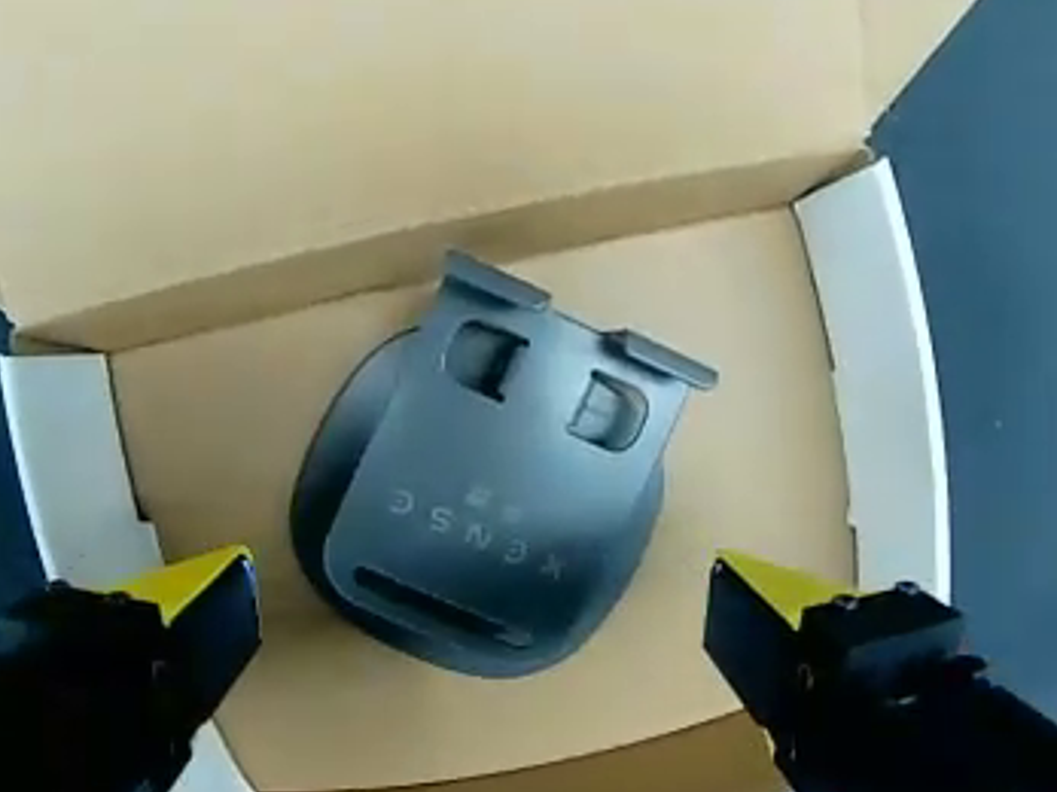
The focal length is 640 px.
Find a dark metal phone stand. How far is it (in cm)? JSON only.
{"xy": [488, 495], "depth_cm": 12.6}
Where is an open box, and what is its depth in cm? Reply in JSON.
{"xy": [869, 364], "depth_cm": 12.8}
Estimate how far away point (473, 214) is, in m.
0.112
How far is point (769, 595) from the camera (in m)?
0.080
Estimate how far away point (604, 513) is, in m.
0.126
